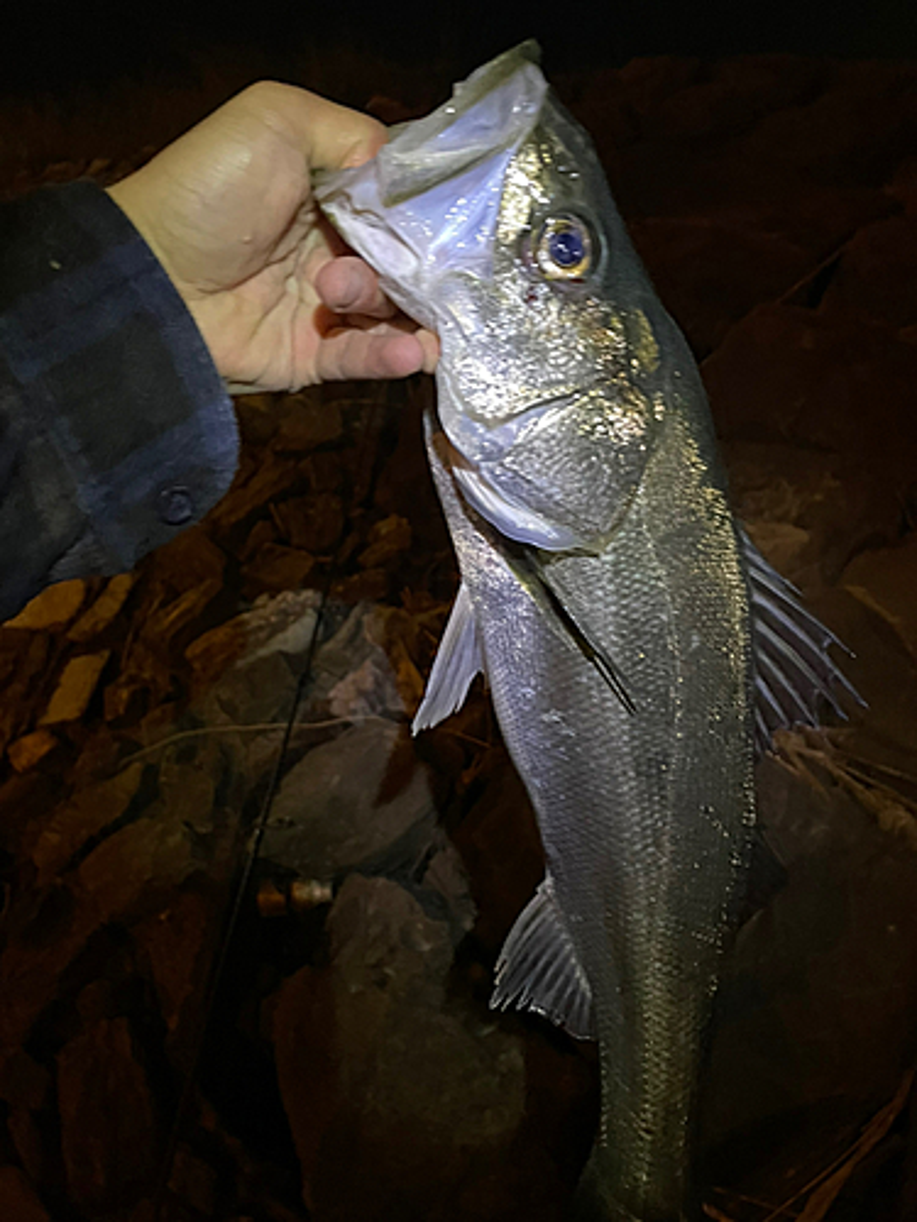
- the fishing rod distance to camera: 893 mm.
